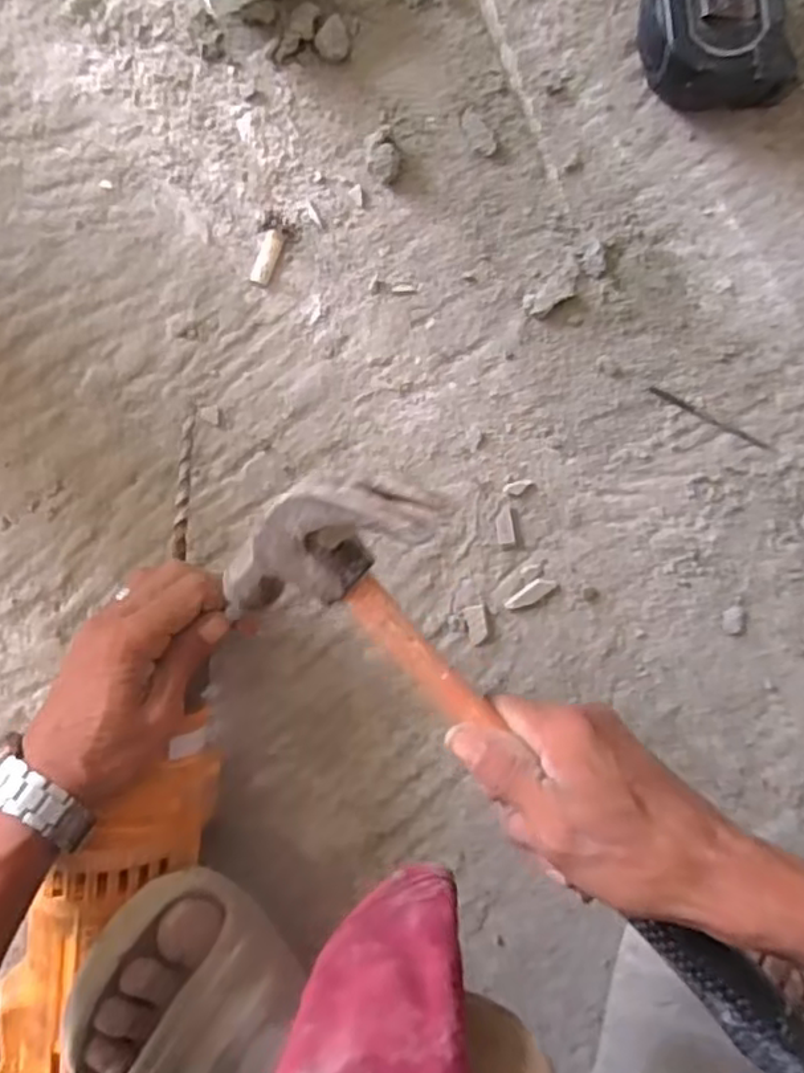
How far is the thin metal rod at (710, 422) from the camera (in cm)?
45.9
